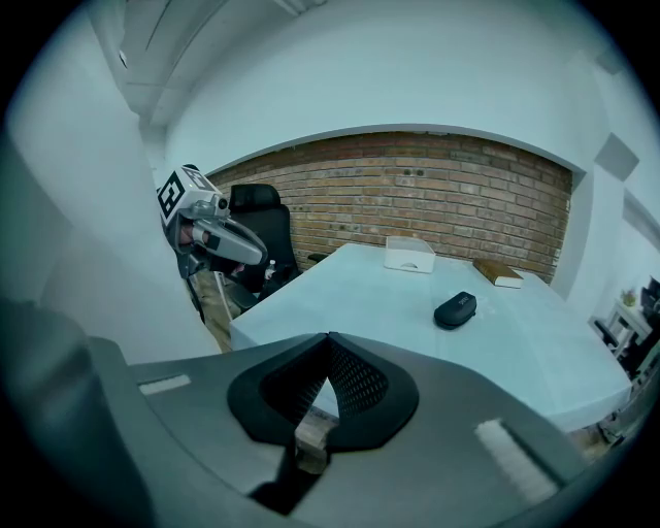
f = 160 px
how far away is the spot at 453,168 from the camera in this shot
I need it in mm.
637 mm
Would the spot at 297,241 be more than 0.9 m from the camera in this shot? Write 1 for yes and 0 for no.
1
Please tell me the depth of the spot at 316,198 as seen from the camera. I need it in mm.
1056 mm
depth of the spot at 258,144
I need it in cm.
96.9 cm
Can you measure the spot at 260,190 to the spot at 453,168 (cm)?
115.1 cm
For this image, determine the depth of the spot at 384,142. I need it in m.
0.749 m
